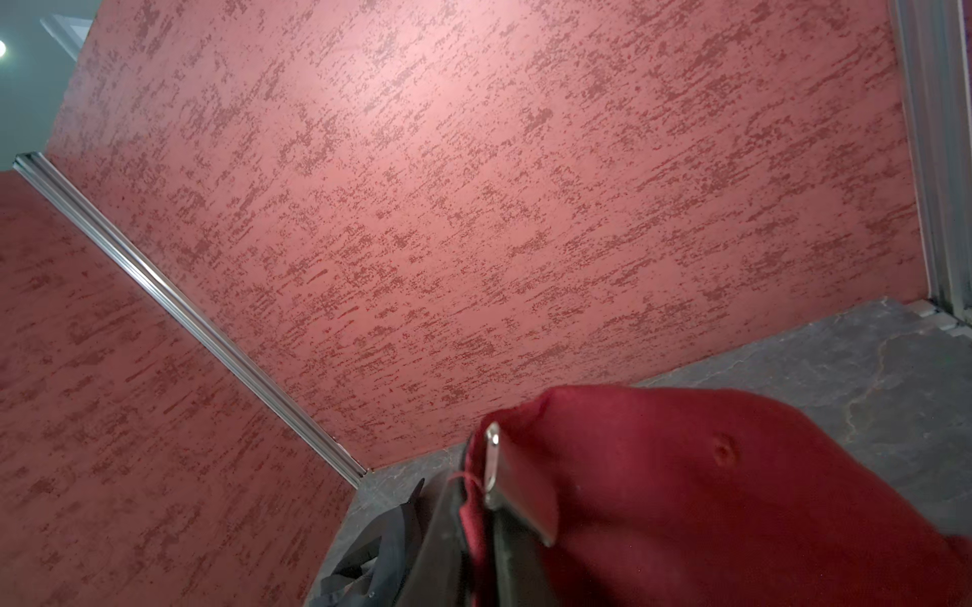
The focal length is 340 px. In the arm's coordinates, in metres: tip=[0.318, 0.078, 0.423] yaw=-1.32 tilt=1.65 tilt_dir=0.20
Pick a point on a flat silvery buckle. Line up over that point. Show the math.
Flat silvery buckle: pixel (508, 483)
Going straight down, the gripper lands at: (482, 491)
Gap right in the picture ~ 0.014 m
Gap up in the picture ~ -0.011 m (as if seen from straight overhead; perspective puts the point's pixel above the landing spot)
Picture right, in the arm's axes = (cos(yaw), sin(yaw)) = (cos(-1.32), sin(-1.32)) = (0.248, -0.969)
Picture up, in the arm's axes = (-sin(yaw), cos(yaw)) = (0.969, 0.248)
Move = gap right * picture right + gap up * picture up = 0.014 * (0.248, -0.969) + (-0.011) * (0.969, 0.248) = (-0.007, -0.016) m
Goal = tip + move = (0.318, 0.078) + (-0.007, -0.016) = (0.311, 0.062) m
Length of the move = sqrt((-0.007)**2 + (-0.016)**2) = 0.017 m
Already lined up (within 0.02 m)? 0.017 < 0.02, so yes
